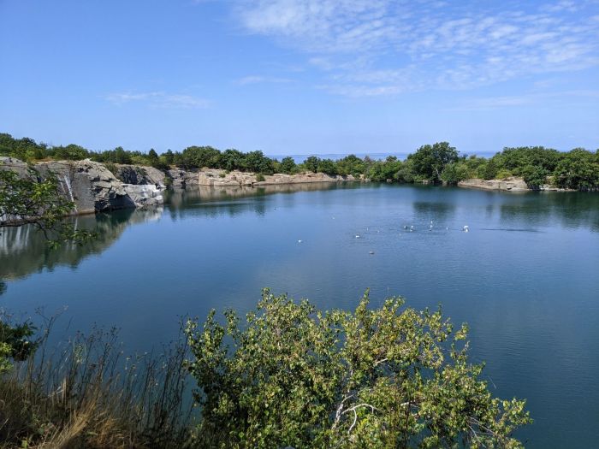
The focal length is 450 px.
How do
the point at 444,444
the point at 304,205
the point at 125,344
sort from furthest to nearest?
the point at 304,205
the point at 125,344
the point at 444,444

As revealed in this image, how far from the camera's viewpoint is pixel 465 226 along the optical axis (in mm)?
46281

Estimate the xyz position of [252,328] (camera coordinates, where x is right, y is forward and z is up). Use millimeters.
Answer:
(-945, 8945, -2078)

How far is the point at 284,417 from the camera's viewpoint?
7.18m

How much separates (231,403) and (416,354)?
346 cm

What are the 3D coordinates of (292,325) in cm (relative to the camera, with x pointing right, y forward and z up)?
(-15, 944, -212)

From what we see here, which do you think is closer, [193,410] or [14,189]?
[14,189]

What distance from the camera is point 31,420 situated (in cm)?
548

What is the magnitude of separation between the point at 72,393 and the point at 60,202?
3.83m

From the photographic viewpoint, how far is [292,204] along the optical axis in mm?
70250

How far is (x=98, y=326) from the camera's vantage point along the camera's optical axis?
68.9 ft

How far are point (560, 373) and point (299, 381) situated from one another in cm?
1299

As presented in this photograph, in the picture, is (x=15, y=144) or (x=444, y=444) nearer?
(x=444, y=444)

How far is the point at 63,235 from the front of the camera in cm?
782

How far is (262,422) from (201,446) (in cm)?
108

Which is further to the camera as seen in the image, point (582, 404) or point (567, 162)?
point (567, 162)

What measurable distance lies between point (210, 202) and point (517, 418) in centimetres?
6915

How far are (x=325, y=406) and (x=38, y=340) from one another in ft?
17.7

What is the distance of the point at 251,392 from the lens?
7746 mm

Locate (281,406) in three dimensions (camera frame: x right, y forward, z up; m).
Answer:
(-0.31, 7.46, -3.02)

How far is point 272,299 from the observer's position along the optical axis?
10023 millimetres

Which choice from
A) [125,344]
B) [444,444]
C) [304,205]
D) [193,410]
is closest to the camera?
[444,444]

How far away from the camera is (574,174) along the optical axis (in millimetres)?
77938
